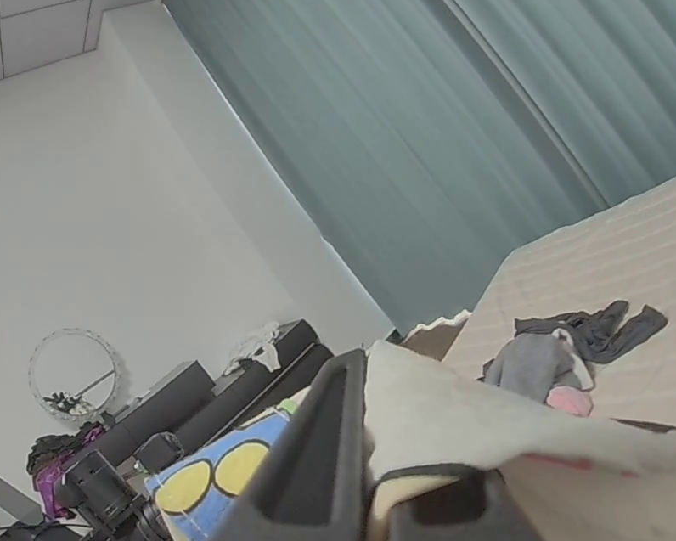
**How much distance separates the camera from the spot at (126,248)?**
2.58 m

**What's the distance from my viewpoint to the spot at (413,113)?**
1.90 m

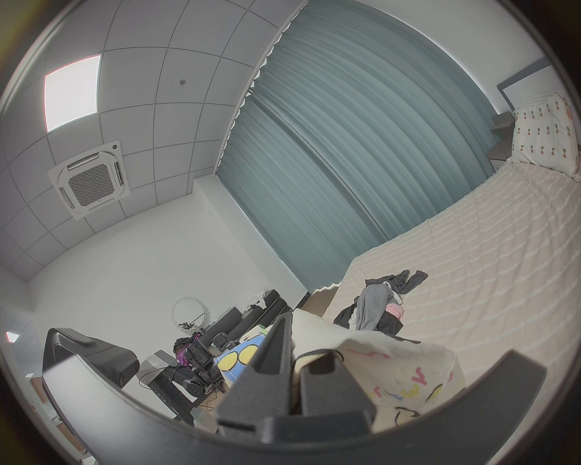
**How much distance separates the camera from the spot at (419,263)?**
0.71 m

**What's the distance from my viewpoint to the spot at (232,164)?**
2.42 m

